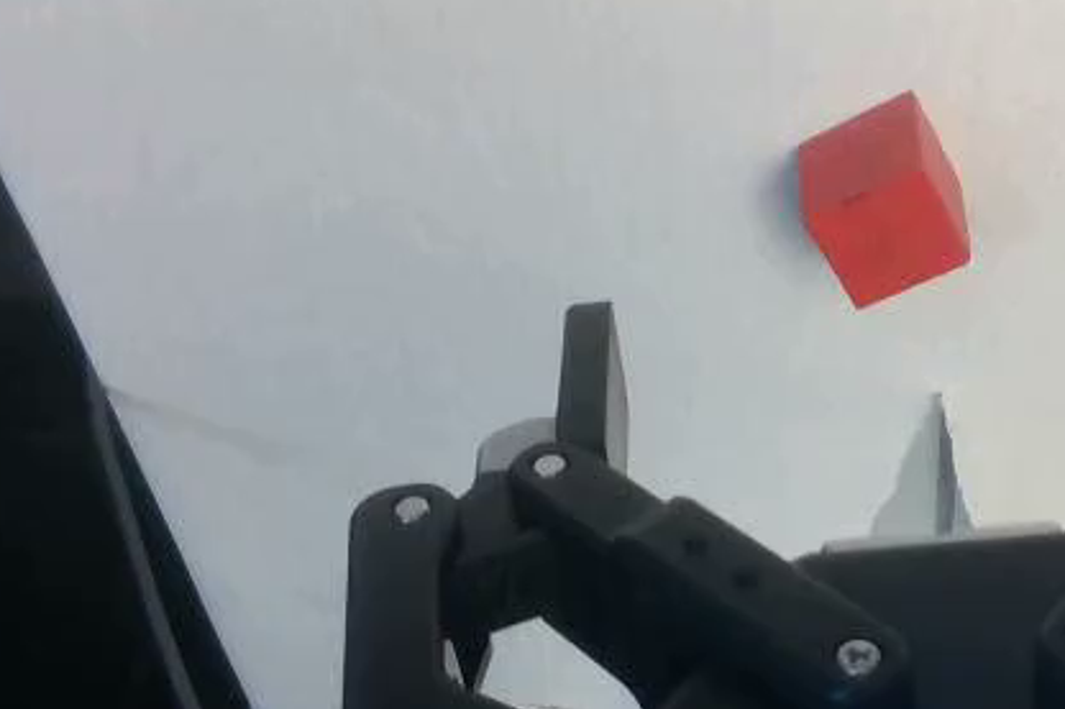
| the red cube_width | 0.06 meters |
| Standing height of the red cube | 0.05 meters |
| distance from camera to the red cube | 0.56 meters |
